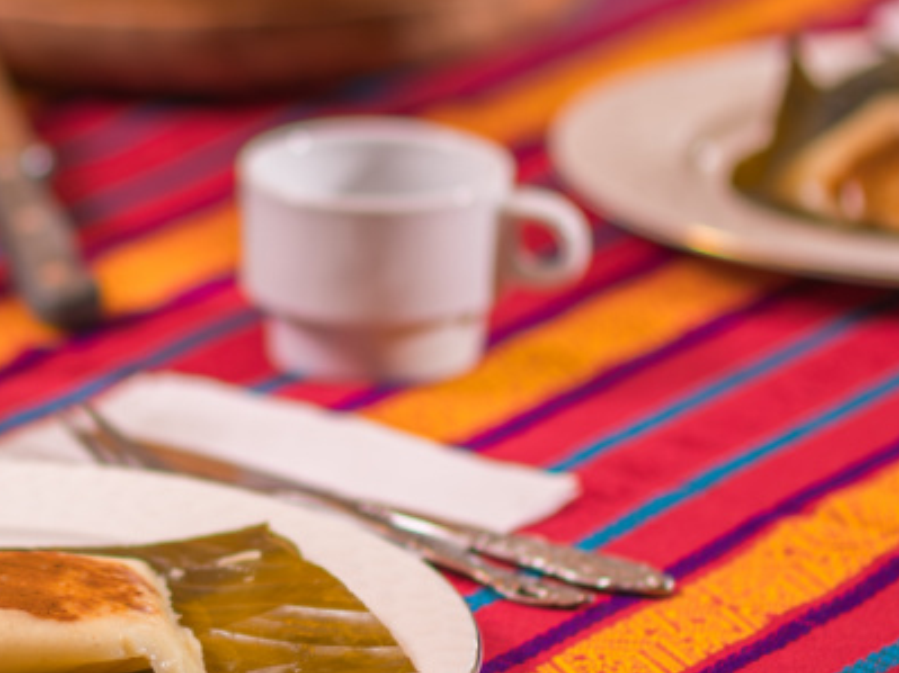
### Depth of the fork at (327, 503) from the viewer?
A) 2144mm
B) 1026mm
B) 1026mm

